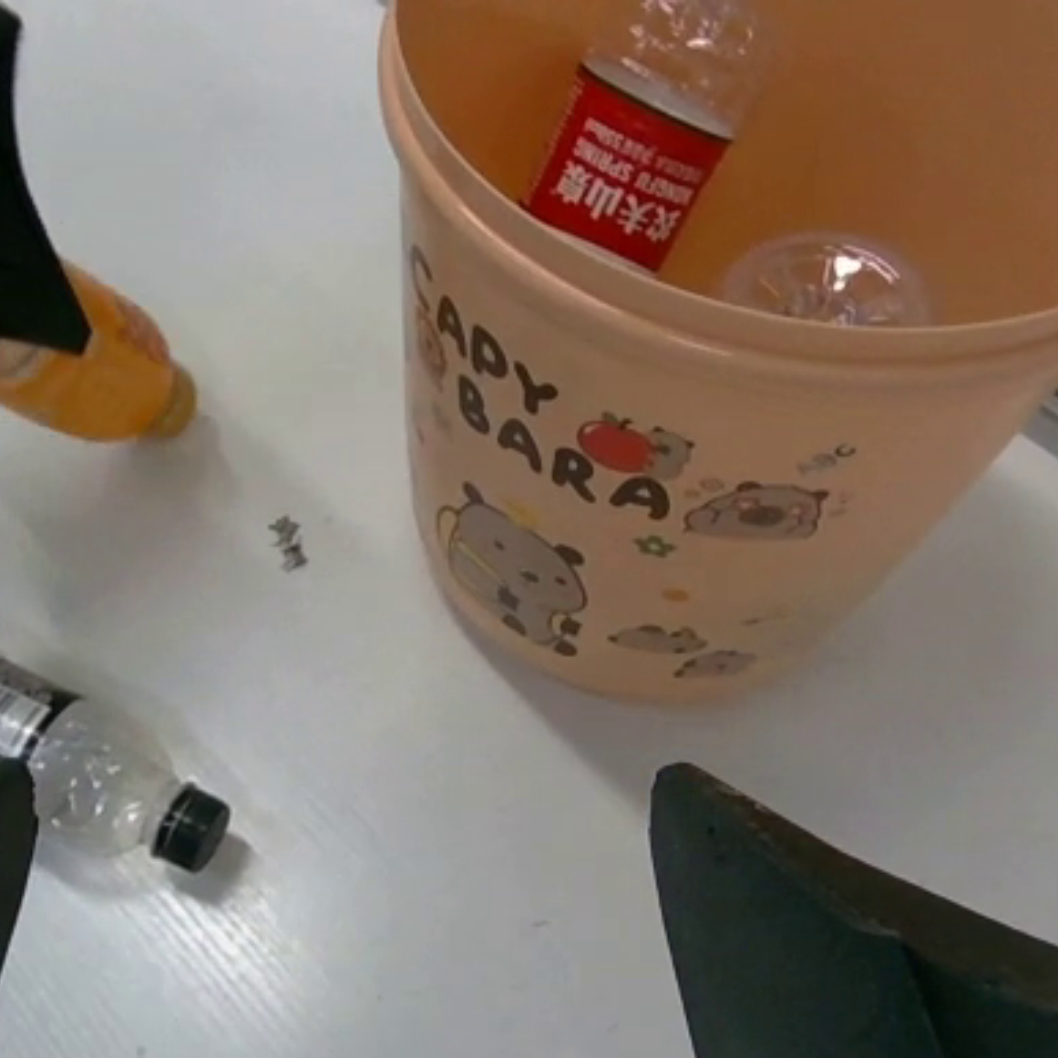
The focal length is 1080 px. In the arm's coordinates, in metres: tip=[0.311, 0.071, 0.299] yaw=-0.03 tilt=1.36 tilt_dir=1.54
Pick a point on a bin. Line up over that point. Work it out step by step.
Bin: at (630, 523)
Spot straight below the gripper: (354, 1054)
Error right in the image: about 0.085 m
Error up in the image: about 0.138 m
Image right, in the arm's axes = (cos(yaw), sin(yaw)) = (cos(-0.03), sin(-0.03)) = (1.000, -0.030)
Image up, in the arm's axes = (-sin(yaw), cos(yaw)) = (0.030, 1.000)
Move = error right * image right + error up * image up = 0.085 * (1.000, -0.030) + 0.138 * (0.030, 1.000) = (0.089, 0.135) m
Goal = tip + move = (0.311, 0.071) + (0.089, 0.135) = (0.400, 0.206) m
Length of the move = sqrt(0.089^2 + 0.135^2) = 0.162 m
Lined up before moving (within 0.02 m)? 0.162 >= 0.02, so no
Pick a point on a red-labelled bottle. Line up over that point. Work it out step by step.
Red-labelled bottle: at (630, 151)
Spot straight below the gripper: (354, 1054)
Error right in the image: about 0.095 m
Error up in the image: about 0.280 m
Image right, in the arm's axes = (cos(yaw), sin(yaw)) = (cos(-0.03), sin(-0.03)) = (1.000, -0.030)
Image up, in the arm's axes = (-sin(yaw), cos(yaw)) = (0.030, 1.000)
Move = error right * image right + error up * image up = 0.095 * (1.000, -0.030) + 0.280 * (0.030, 1.000) = (0.103, 0.277) m
Goal = tip + move = (0.311, 0.071) + (0.103, 0.277) = (0.414, 0.348) m
Length of the move = sqrt(0.103^2 + 0.277^2) = 0.296 m
Lined up before moving (within 0.02 m)? 0.296 >= 0.02, so no
